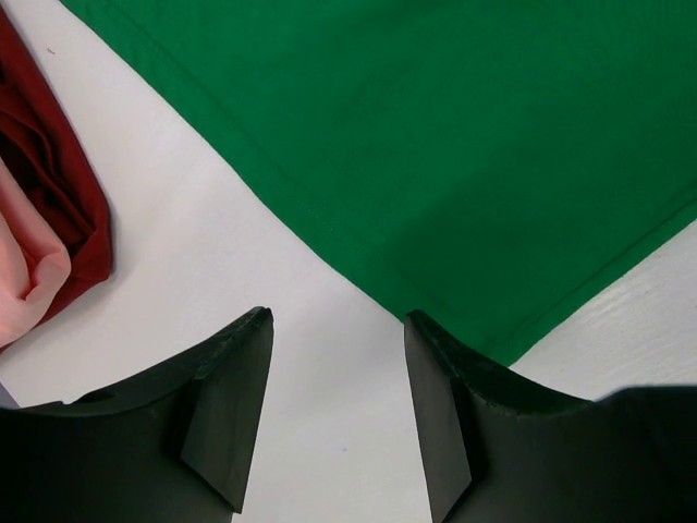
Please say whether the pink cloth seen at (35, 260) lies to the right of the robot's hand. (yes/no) no
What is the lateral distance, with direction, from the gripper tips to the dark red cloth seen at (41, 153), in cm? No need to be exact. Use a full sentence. The lateral shift required before the jaws line up with the dark red cloth seen at (41, 153) is 18 centimetres left.
